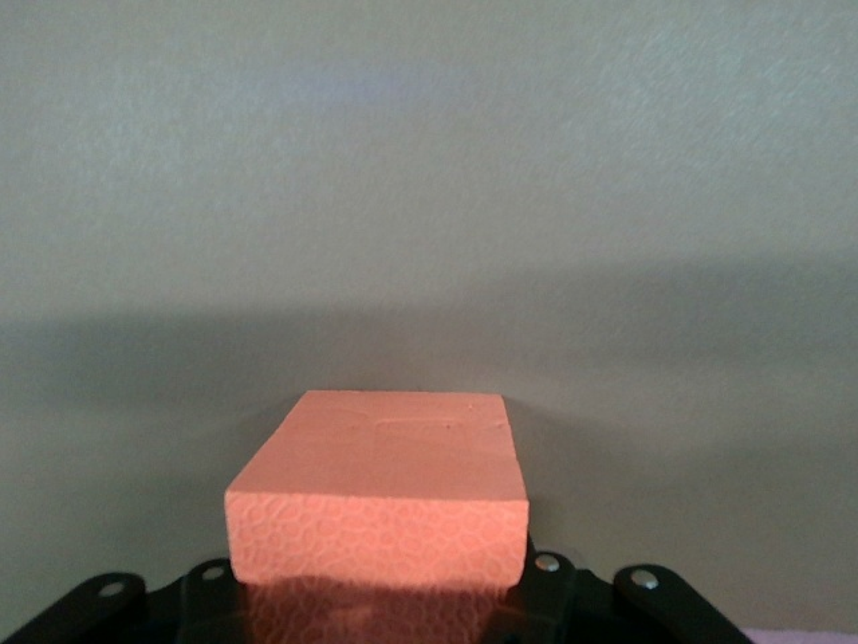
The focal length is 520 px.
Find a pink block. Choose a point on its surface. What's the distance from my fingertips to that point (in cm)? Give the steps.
Where the fingertips would meet: at (398, 513), depth ≈ 16.4 cm
Pink block: at (380, 489), depth ≈ 10.1 cm
Forward = object depth - fingertip depth = 10.1 - 16.4 = -6.3 cm
Right of the fingertips ≈ 0.1 cm
Down from the fingertips ≈ -2.7 cm
Total distance = sqrt(forward^2 + right^2 + down^2) = sqrt((-6.3)^2 + 0.1^2 + (-2.7)^2) = 6.9 cm
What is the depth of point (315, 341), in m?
0.159
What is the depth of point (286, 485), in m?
0.102
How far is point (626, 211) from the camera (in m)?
0.147
